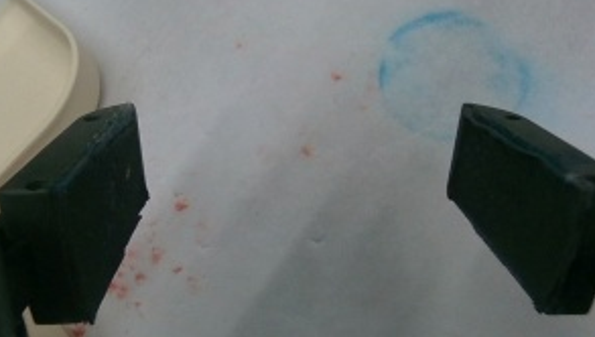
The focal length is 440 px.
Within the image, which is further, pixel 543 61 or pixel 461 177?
pixel 543 61

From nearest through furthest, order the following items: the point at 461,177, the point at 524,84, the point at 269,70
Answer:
the point at 461,177 → the point at 524,84 → the point at 269,70

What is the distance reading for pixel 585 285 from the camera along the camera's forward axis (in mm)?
75

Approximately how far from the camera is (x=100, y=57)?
0.594 feet

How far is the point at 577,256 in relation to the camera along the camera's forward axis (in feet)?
0.24

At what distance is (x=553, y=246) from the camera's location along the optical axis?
7.6 centimetres

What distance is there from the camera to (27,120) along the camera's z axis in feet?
0.57

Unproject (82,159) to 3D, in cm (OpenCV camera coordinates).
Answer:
(-4.0, -0.2, 7.9)

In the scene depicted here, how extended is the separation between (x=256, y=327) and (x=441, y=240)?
0.06 m

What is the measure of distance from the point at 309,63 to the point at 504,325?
0.10 metres

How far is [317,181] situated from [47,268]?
0.275 ft

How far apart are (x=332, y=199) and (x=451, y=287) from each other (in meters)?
0.04

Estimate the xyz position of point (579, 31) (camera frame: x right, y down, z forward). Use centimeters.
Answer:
(8.8, -4.3, 14.1)

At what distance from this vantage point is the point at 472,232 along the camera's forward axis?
0.12m

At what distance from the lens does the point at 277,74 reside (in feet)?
0.52

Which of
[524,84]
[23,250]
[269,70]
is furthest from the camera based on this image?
[269,70]

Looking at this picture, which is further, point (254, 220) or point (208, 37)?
point (208, 37)

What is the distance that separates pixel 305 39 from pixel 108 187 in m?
0.10

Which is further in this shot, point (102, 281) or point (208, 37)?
point (208, 37)

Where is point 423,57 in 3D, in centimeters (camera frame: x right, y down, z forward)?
(4.2, -3.7, 14.9)

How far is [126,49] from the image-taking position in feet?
0.59

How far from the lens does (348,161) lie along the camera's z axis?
0.14 meters

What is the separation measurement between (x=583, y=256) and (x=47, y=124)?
0.15 m
